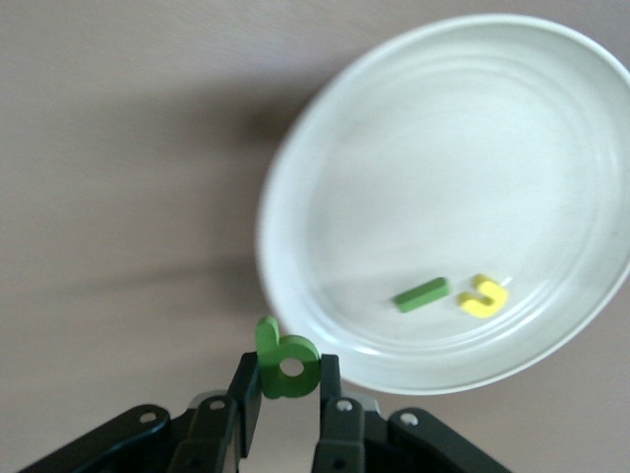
**Question:** From where this photo was taken, how far away is the spot at 6,171 (cm)? Format: JSON
**Answer:** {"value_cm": 18.1}

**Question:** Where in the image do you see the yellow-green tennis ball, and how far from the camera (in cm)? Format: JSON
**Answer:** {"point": null, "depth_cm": null}

**Question:** what depth is the spot at 387,158 at
I need it in cm. Format: JSON
**Answer:** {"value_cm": 18.8}

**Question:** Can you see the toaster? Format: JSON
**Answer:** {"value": false}

